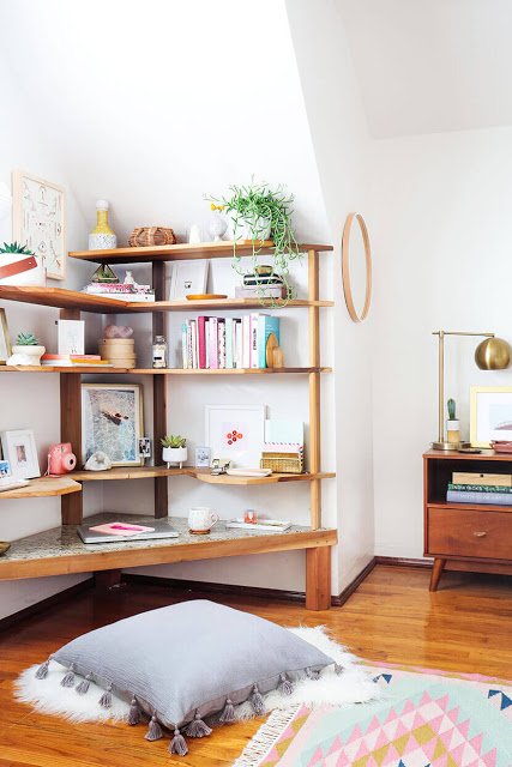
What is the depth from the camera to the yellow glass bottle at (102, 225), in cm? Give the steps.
Edge pixels: (102, 200), (102, 249)
Physical size across the view ~ 23.0 cm
Size in pixels = 249 - 200 = 49 px
Focal length ~ 790 px
Depth = focal length * physical size / size in pixels = 790 * 23.0 / 49 = 370.8 cm
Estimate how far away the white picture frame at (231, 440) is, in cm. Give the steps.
Edge pixels: (237, 405), (238, 467)
Physical size across the view ~ 29.2 cm
Size in pixels = sqrt((238 - 237)**2 + (467 - 405)**2) = 62 px
Depth = focal length * physical size / size in pixels = 790 * 29.2 / 62 = 372.1 cm
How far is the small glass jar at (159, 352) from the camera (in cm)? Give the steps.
Edge pixels: (159, 335), (159, 368)
Physical size across the view ~ 15.5 cm
Size in pixels = 368 - 335 = 33 px
Depth = focal length * physical size / size in pixels = 790 * 15.5 / 33 = 371.1 cm
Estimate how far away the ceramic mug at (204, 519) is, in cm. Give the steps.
Edge pixels: (188, 520), (218, 520)
Physical size across the view ~ 13.3 cm
Size in pixels = 218 - 188 = 30 px
Depth = focal length * physical size / size in pixels = 790 * 13.3 / 30 = 350.2 cm
